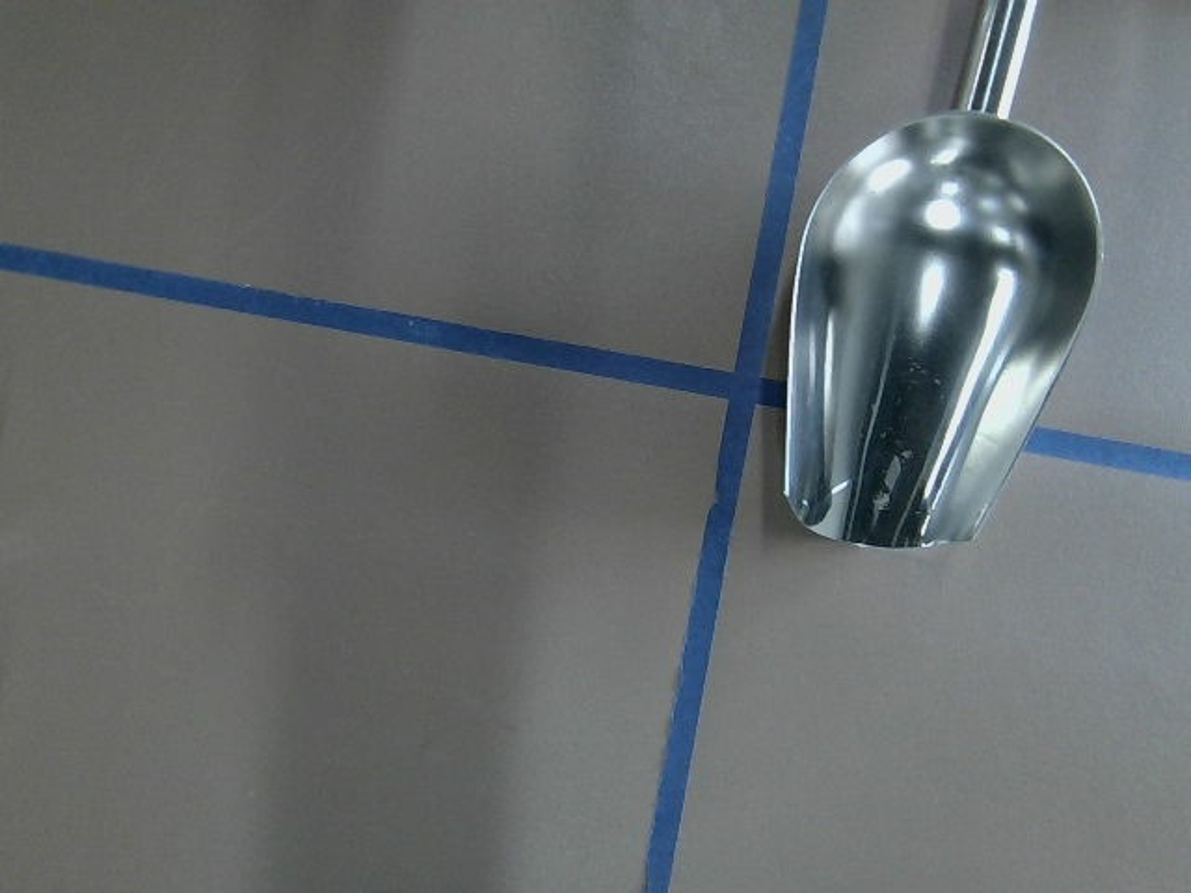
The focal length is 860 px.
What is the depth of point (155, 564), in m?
0.316
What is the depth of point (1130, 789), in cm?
31.7
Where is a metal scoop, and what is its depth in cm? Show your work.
Location: (942, 324)
Edge pixels: (806, 223), (1080, 324)
Size in pixels = √((1080 − 806)² + (324 − 223)²) = 292 px
Actual size ≈ 9.6 cm
Distance from the camera = focal length × actual size ÷ size in pixels = 860 × 9.6 ÷ 292 = 28.3 cm
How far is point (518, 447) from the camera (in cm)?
31.7
